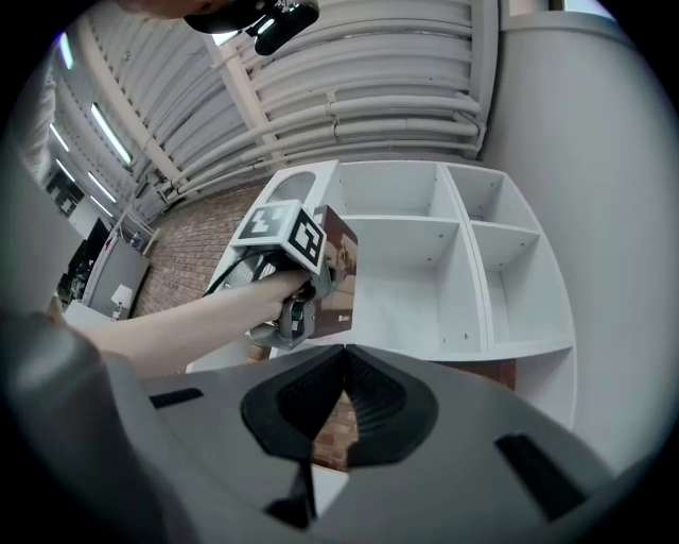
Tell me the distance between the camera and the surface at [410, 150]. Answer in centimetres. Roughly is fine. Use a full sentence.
Seen from the camera, the surface at [410, 150] lies at a depth of 103 cm.
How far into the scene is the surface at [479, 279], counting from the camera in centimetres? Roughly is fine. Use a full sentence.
The camera is separated from the surface at [479, 279] by 27 cm.
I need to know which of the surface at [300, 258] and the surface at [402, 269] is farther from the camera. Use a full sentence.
Comparing the surface at [402, 269] and the surface at [300, 258], the more distant object is the surface at [402, 269].
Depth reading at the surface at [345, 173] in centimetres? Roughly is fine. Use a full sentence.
The camera is separated from the surface at [345, 173] by 60 cm.
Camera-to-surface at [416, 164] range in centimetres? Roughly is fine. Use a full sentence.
Along the camera's viewing axis, the surface at [416, 164] is 50 cm out.
